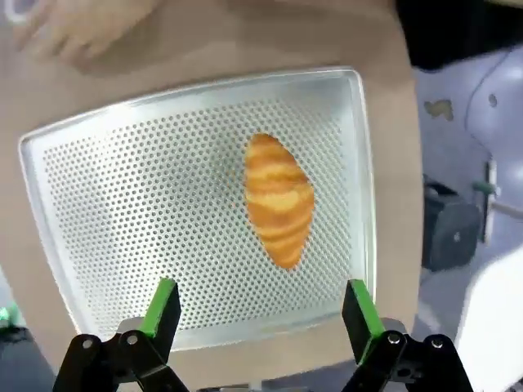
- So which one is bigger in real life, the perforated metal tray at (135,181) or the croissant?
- The perforated metal tray.
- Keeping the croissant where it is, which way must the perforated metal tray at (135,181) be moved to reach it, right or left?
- Right.
